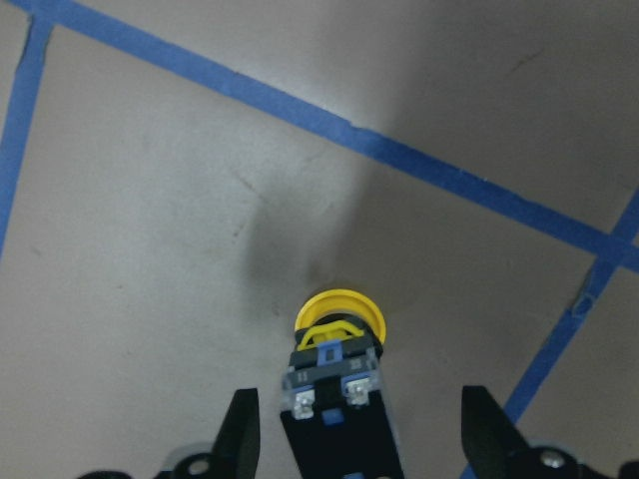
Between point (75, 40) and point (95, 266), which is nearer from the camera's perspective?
point (75, 40)

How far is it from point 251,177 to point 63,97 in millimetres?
77

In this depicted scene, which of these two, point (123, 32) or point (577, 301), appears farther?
point (577, 301)

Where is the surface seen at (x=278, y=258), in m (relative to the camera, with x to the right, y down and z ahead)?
(-0.019, 0.008, 0.192)

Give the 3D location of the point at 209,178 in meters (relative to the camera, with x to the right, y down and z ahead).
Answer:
(-0.045, -0.024, 0.183)

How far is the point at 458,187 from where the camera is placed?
181mm

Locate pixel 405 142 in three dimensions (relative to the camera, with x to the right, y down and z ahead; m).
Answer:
(0.031, -0.037, 0.177)

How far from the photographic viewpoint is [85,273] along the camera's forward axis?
19.6 cm

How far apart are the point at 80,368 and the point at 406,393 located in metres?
0.149

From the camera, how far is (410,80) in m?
0.170

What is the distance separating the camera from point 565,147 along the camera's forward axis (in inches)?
6.92

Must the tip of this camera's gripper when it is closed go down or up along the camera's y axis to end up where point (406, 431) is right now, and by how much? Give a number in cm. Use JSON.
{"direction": "down", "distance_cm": 3.2}

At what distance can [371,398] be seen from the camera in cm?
12.3

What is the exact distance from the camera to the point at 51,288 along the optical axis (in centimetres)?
19.9

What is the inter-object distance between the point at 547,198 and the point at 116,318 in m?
0.187

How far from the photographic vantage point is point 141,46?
0.556 feet

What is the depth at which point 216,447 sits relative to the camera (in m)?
0.116

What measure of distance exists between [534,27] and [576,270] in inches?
3.82

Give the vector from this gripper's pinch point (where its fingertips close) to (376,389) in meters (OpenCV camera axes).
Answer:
(0.002, -0.018, -0.037)

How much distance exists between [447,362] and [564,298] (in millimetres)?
56

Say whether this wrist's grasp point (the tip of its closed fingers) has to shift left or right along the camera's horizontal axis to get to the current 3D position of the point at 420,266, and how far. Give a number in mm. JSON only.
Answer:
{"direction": "right", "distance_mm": 28}

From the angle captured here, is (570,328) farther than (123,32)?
Yes

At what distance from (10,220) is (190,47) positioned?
0.104 meters

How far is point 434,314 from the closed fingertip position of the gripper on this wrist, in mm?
57

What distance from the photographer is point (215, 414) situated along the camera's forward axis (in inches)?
8.47
